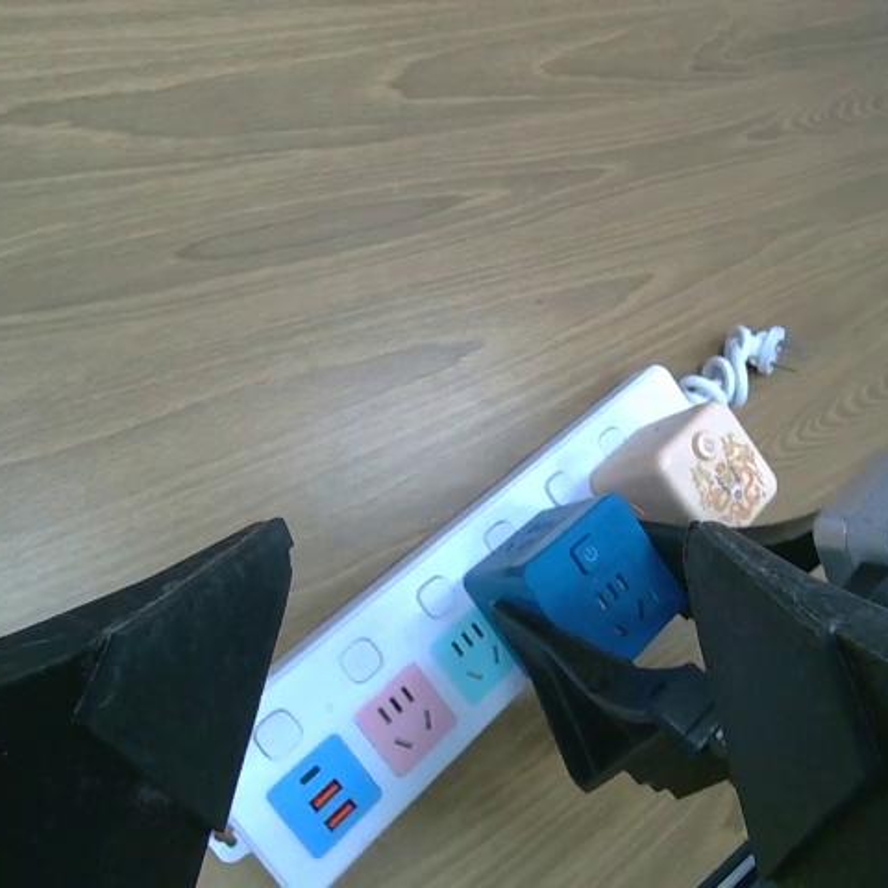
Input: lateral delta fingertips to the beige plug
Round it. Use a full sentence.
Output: Measured left/right from the fingertips, the beige plug sits 0.08 meters to the right.
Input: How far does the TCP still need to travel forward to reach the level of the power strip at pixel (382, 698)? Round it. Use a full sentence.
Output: In the pointing direction, the distance still to close between the jaws and the power strip is 0.03 meters.
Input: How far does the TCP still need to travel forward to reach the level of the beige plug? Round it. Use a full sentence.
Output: The remaining forward travel before the fingers are even with the beige plug is 0.12 meters.
